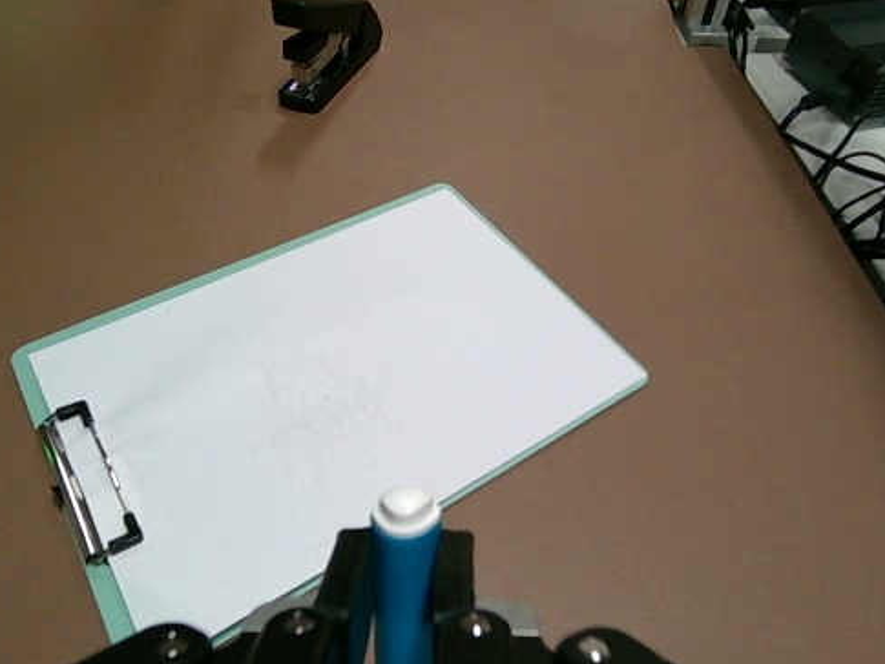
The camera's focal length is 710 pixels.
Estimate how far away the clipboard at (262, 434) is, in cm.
40.1
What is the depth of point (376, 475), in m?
0.368
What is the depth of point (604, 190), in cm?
54.3
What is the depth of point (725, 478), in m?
0.380
